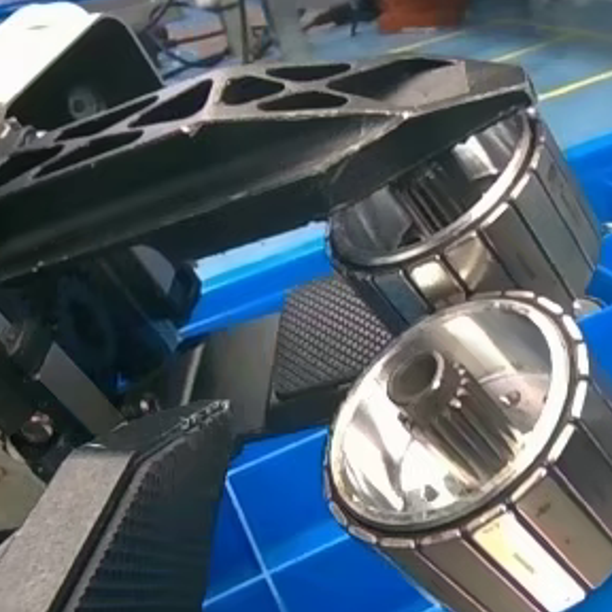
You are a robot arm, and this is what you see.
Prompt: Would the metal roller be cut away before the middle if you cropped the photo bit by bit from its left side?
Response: no

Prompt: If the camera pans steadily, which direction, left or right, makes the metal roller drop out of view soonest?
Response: left

